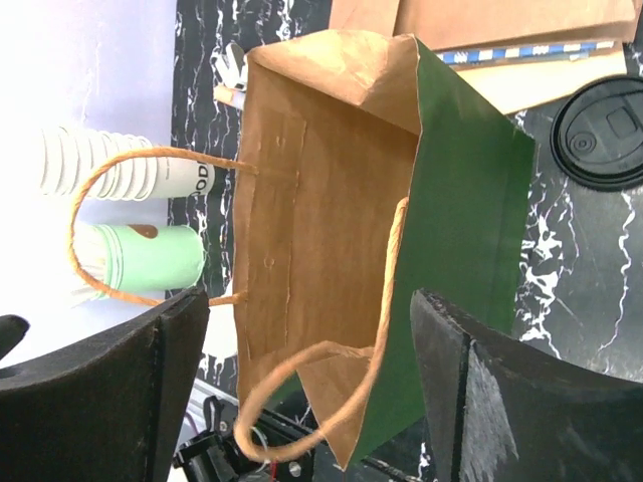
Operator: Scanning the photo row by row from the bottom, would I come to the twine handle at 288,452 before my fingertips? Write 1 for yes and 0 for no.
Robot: 1
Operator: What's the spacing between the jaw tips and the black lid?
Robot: 0.310 m
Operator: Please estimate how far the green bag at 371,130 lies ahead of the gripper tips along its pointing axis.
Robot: 0.213 m
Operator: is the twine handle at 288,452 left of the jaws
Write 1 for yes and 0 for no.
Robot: 1
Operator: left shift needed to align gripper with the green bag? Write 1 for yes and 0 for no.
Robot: 0
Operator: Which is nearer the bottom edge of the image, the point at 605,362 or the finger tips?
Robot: the point at 605,362
